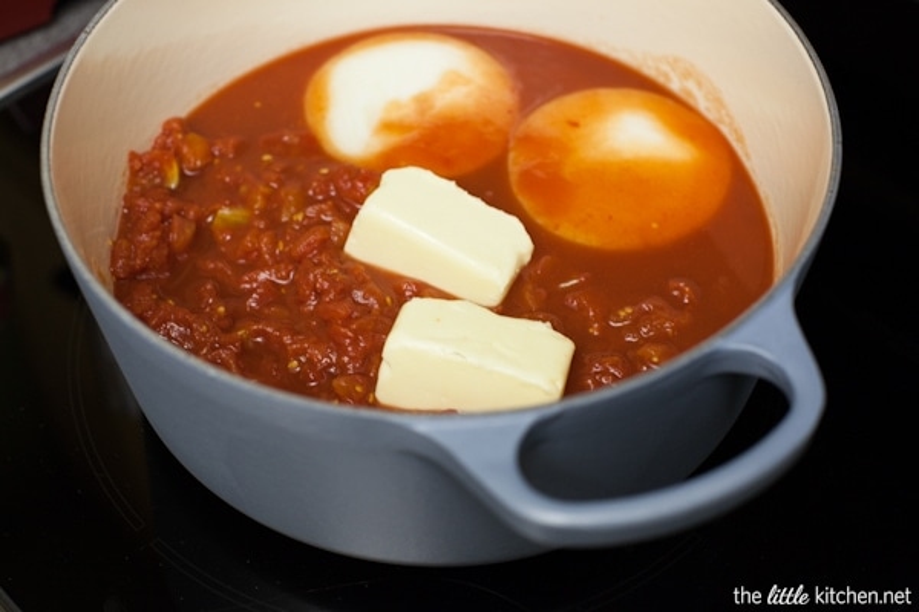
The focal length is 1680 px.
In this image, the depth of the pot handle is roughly 421 millimeters.
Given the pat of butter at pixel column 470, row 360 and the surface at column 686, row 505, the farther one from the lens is the pat of butter at pixel column 470, row 360.
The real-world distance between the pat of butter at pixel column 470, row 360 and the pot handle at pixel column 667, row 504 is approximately 108 millimeters.
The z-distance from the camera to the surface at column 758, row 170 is 625 millimeters.
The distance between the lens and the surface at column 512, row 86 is 670 millimeters.
